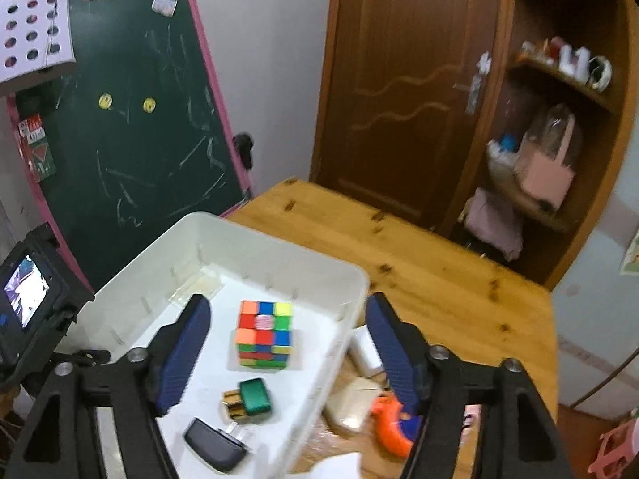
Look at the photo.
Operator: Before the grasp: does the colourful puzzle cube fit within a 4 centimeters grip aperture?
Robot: No.
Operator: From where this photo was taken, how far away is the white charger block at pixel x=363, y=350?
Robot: 27.4 centimeters.
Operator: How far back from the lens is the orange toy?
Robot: 21.2 centimeters.
